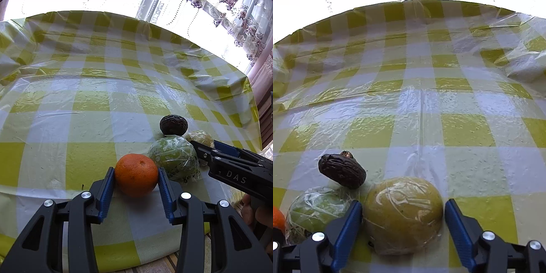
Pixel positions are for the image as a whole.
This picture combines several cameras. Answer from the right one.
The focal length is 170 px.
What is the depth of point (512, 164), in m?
0.140
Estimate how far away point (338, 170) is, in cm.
12.0
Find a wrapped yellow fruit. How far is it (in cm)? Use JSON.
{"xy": [403, 214], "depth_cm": 10.0}
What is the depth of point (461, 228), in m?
0.083
